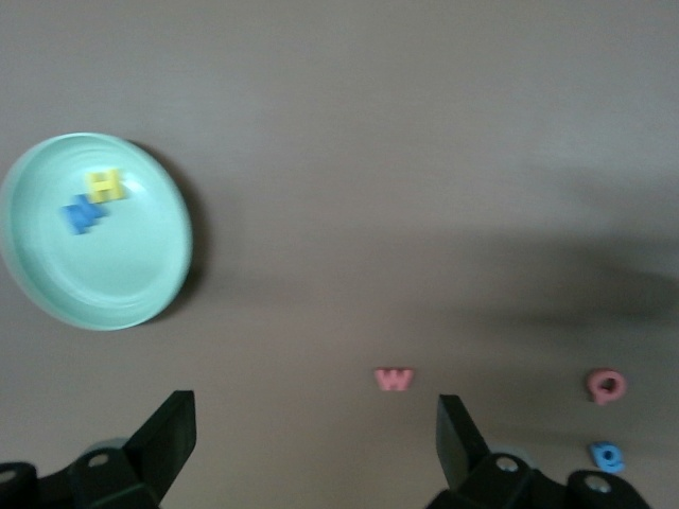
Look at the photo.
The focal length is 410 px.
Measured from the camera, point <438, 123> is 387 millimetres away.
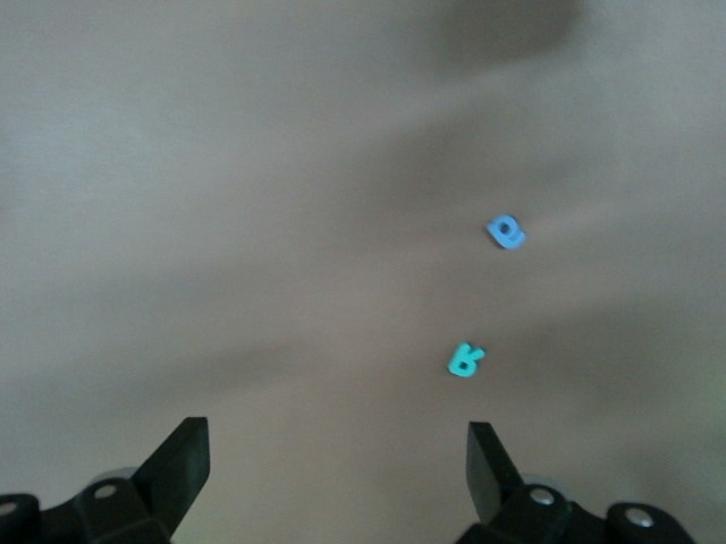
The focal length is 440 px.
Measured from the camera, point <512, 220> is 405 millimetres away.
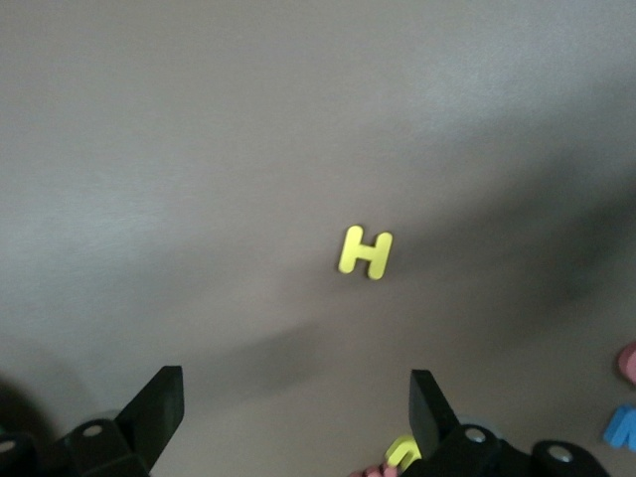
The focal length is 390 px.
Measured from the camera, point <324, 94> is 245 millimetres away.
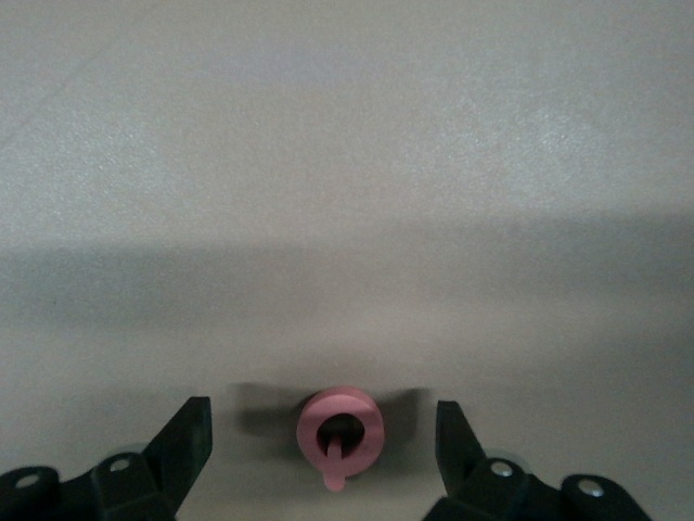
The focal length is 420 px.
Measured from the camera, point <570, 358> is 161 millimetres away.
